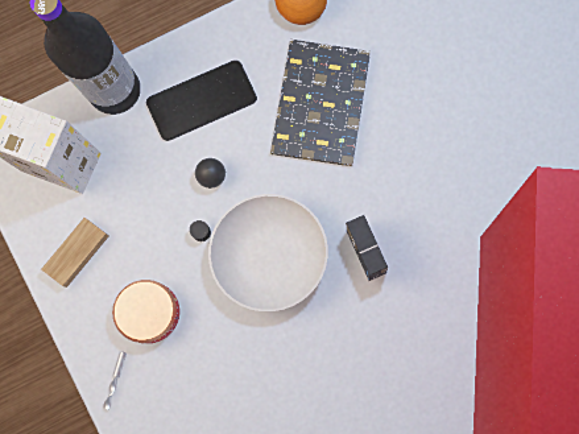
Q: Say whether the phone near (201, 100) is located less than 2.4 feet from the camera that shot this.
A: nope
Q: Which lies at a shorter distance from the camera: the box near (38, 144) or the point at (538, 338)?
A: point at (538, 338)
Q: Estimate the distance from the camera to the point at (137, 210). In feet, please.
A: 4.3
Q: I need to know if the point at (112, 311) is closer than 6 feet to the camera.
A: yep
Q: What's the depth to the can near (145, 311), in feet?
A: 4.1
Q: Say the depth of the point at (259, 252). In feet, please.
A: 4.2
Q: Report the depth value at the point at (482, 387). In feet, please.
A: 3.8
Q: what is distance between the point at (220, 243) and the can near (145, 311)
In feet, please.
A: 0.4
